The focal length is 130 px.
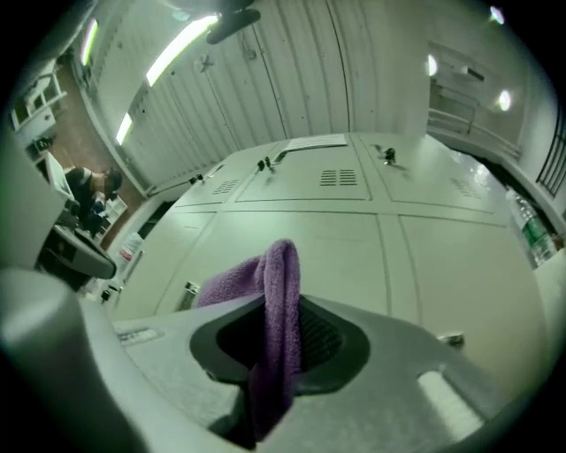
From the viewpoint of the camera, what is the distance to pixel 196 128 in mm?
1599

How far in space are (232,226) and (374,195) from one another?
242 millimetres

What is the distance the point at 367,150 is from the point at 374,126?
136.8 cm

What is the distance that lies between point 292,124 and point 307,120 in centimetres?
18.0

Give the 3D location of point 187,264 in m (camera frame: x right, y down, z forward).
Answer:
(-0.163, 0.063, 0.194)

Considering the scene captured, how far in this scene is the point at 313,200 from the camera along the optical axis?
215 mm

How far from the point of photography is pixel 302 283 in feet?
0.434

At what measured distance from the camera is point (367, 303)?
101 mm

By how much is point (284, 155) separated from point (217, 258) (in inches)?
14.50

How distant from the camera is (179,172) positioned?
8.178 feet

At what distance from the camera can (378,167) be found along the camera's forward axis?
0.776 ft

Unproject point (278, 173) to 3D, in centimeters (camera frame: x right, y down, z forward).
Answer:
(-1.4, -13.0, 31.6)

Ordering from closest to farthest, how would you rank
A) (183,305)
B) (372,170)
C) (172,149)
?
(183,305) → (372,170) → (172,149)

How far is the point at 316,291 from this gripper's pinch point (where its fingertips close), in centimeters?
4.4

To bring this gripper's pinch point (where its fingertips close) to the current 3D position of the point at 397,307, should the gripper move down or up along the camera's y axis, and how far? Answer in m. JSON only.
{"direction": "down", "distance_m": 0.020}

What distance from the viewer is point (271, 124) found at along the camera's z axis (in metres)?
1.387

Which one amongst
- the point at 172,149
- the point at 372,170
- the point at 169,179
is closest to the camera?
the point at 372,170

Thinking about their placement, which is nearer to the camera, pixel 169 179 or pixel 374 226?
pixel 374 226

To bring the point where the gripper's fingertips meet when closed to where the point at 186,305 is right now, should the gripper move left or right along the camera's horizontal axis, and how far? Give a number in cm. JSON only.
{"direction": "left", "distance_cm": 12.6}

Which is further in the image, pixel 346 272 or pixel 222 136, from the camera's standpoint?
pixel 222 136

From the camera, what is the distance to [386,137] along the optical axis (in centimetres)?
35.5

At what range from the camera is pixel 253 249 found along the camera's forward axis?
18.0 centimetres

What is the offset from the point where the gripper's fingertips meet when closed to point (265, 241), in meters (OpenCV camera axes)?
(-0.018, -0.032, 0.076)

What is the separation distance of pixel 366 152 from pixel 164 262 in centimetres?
54.1

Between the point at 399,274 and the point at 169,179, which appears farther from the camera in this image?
the point at 169,179

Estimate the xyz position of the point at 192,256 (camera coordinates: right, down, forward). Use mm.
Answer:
(-158, 51, 203)

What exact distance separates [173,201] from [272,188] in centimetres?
407.5
